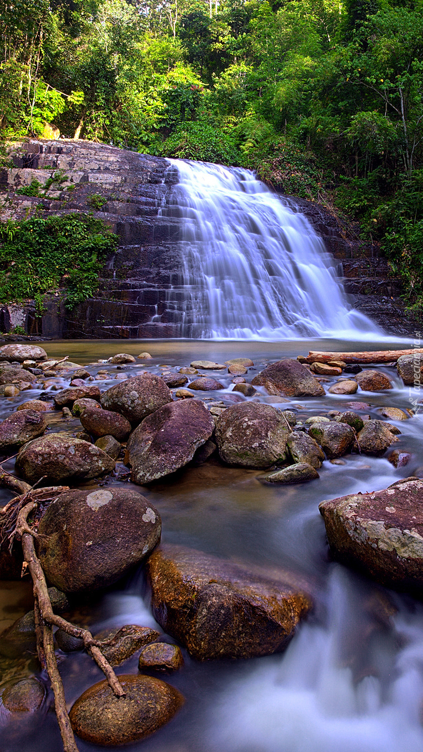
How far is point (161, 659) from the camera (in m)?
1.665
